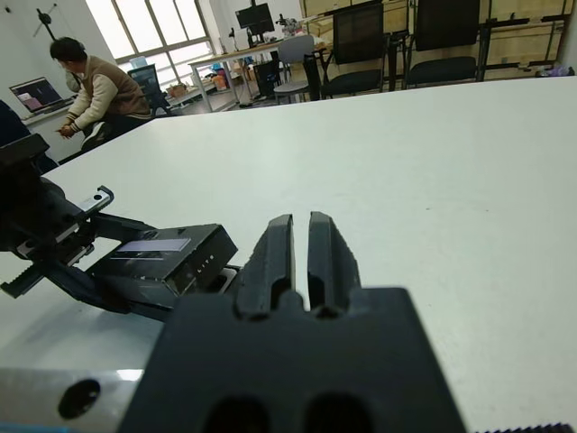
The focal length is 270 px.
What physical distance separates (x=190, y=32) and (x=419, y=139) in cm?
521.3

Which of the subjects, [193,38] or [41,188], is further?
[193,38]

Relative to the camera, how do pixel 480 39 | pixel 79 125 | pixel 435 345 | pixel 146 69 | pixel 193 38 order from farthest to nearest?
pixel 193 38 > pixel 146 69 > pixel 79 125 > pixel 480 39 > pixel 435 345

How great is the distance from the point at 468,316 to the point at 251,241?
0.184 meters

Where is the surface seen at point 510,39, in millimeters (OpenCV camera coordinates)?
(1512, -1366, 1840)

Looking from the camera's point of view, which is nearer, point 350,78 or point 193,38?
point 350,78

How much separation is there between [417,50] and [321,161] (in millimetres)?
2245

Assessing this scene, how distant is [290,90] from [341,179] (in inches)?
84.81

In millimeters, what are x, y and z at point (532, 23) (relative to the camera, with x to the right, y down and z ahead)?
(1608, -1424, 1743)

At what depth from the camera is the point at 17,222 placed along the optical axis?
18.6 cm

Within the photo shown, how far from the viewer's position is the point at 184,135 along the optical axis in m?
0.626

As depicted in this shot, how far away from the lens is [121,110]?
2178 mm

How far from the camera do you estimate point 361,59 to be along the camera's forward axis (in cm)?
210.6

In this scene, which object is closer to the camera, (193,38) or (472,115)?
(472,115)

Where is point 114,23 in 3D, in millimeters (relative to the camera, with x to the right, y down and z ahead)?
(-2272, -2564, 3216)

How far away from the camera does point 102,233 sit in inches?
9.21

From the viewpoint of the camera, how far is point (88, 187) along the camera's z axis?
49.5cm

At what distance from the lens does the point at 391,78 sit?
2.025 metres

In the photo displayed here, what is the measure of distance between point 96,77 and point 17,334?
2.580m

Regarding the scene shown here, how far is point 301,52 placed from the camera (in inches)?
86.58

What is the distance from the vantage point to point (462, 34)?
1845mm

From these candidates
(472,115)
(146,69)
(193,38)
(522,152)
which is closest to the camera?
(522,152)

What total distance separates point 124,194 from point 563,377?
52.3 centimetres
